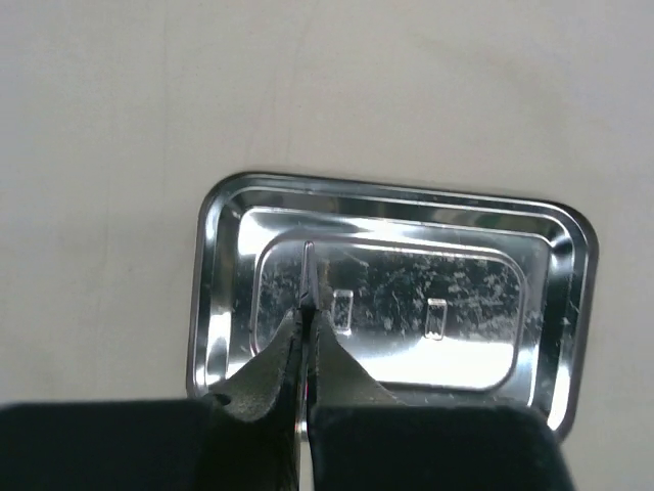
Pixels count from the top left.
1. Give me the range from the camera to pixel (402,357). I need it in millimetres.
About 251 mm.
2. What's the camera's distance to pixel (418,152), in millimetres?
About 243 mm.
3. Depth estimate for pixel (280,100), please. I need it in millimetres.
About 242 mm.
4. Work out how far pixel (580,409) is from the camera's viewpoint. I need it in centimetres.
About 25 cm.
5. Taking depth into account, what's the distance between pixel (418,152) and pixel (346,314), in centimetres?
About 11 cm.
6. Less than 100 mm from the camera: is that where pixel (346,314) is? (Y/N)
N.
